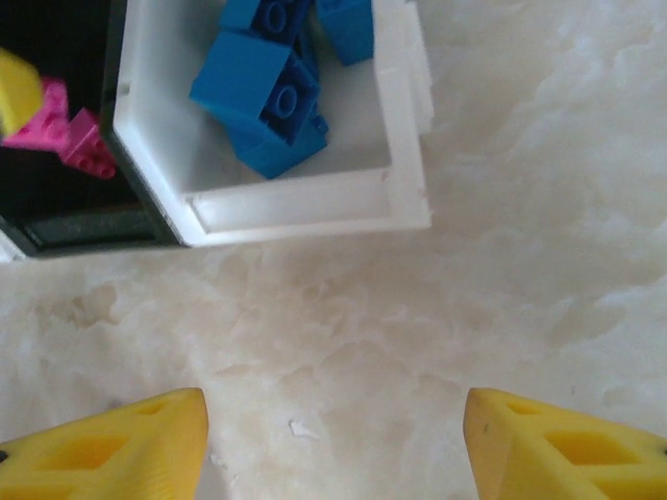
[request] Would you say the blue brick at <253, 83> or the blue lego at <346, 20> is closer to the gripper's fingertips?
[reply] the blue brick
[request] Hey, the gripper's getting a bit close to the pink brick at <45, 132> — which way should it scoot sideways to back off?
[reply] right
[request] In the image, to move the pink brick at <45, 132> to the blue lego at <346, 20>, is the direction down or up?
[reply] up
